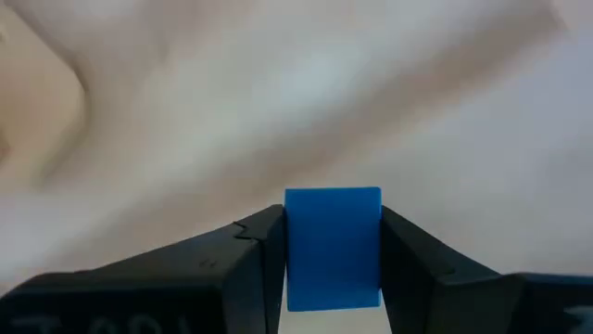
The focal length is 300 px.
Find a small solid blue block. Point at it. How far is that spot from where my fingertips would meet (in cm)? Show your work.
Where the fingertips would meet: pixel (327, 222), depth ≈ 11.0 cm
Small solid blue block: pixel (334, 213), depth ≈ 9.2 cm
Forward = object depth - fingertip depth = 9.2 - 11.0 = -1.8 cm
Right of the fingertips ≈ 0.1 cm
Down from the fingertips ≈ -0.6 cm
Straight-line distance = √(forward² + right² + down²) = √((-1.8)² + 0.1² + (-0.6)²) = 1.9 cm
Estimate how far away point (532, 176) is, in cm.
14.6
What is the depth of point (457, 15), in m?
0.14
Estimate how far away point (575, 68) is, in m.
0.14
